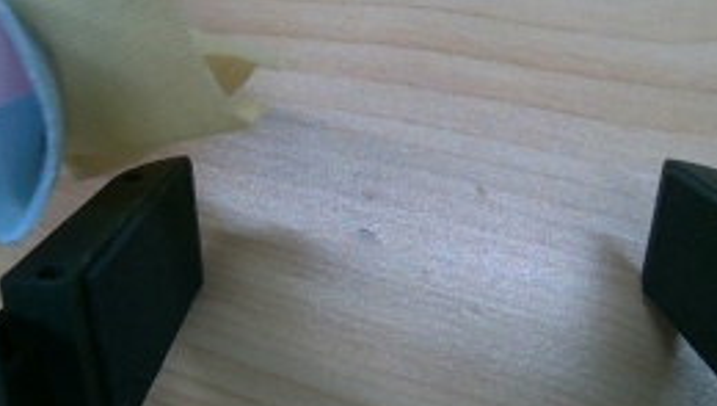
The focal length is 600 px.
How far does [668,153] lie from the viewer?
11.2 centimetres

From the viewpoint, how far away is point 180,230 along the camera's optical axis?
86 mm

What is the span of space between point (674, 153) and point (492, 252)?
0.136ft

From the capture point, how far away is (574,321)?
99 mm

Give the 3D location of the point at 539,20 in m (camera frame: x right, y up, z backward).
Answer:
(0.039, 0.039, -0.126)

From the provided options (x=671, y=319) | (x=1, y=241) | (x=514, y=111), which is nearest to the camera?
(x=1, y=241)

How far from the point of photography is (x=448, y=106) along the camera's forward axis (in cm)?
11.7

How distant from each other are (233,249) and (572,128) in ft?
0.222

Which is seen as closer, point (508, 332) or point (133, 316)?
point (133, 316)

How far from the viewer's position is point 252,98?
0.390 feet

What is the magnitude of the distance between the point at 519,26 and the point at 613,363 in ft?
0.230

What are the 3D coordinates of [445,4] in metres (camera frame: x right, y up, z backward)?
(0.019, 0.043, -0.128)

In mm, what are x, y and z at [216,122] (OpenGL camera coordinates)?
(-17, 10, -71)

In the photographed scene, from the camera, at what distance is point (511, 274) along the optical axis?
10.2 centimetres

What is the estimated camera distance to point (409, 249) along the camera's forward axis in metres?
0.105

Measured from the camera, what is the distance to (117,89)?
65 mm

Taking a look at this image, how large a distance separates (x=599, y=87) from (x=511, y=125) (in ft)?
0.069

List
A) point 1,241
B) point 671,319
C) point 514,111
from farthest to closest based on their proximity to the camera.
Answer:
point 514,111 > point 671,319 > point 1,241

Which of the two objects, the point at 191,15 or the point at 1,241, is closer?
the point at 1,241

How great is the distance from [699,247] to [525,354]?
1.27 inches

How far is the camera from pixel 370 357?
0.097 metres

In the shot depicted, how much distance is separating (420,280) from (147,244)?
0.047 m

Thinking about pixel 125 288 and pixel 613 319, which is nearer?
pixel 125 288
